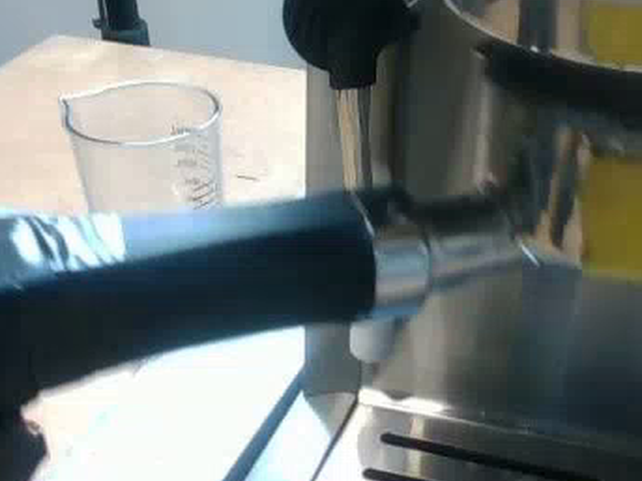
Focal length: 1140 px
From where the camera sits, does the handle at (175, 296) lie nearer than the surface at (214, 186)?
Yes

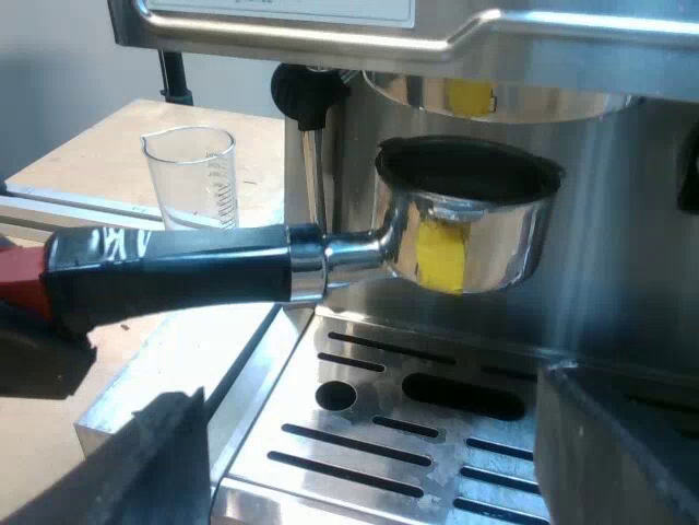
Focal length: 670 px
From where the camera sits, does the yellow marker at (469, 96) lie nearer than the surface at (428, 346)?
Yes

